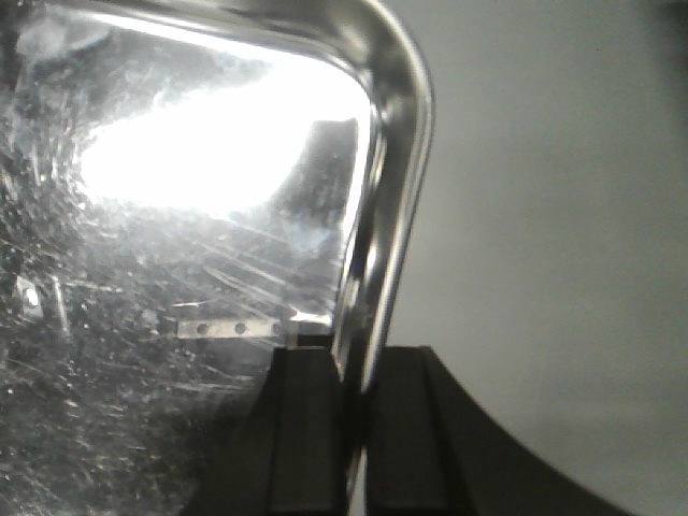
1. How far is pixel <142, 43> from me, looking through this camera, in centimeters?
13.4cm
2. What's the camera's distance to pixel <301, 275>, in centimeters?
14.1cm
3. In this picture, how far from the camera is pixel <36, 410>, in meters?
0.140m
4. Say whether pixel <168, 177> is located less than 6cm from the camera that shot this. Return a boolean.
False
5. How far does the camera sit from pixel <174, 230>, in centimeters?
13.7cm
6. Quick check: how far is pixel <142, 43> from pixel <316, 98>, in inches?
1.8in
